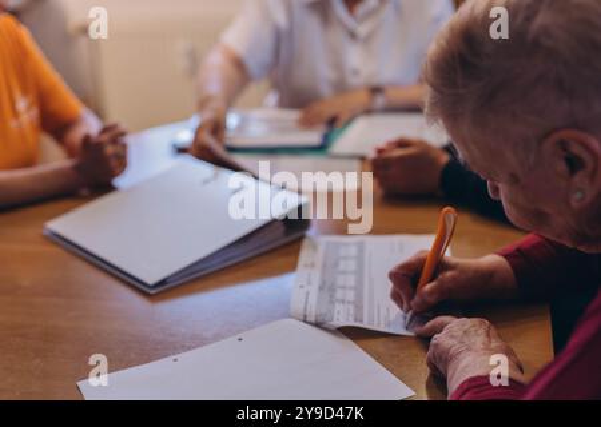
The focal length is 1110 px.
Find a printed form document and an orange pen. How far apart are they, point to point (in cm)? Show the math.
Printed form document: at (353, 280), depth ≈ 128.1 cm
Orange pen: at (437, 248), depth ≈ 119.7 cm
Gap in the image plane ≈ 9.6 cm
Depth gap = 128.1 - 119.7 = 8.4 cm
Distance = sqrt(gap in the image plane^2 + depth gap^2) = sqrt(9.6^2 + 8.4^2) = 12.8 cm
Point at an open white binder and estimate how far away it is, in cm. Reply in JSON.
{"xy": [178, 226], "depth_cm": 140.0}
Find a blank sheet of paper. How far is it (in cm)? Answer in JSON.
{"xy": [259, 370], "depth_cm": 109.0}
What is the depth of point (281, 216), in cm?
138.8
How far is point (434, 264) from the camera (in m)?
1.206
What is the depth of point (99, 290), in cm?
128.8
